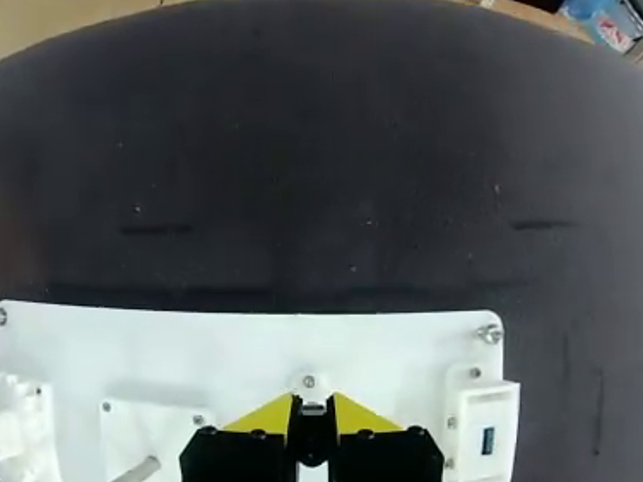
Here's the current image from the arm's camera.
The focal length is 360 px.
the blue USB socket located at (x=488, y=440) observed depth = 4.9 in
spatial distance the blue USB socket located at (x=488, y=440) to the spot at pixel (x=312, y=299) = 4.1 in
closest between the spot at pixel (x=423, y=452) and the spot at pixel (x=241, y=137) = The spot at pixel (x=423, y=452)
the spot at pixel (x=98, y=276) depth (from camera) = 6.7 in
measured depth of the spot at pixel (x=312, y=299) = 6.6 in
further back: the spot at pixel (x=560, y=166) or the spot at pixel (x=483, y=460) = The spot at pixel (x=560, y=166)
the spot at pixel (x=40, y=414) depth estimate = 5.3 in
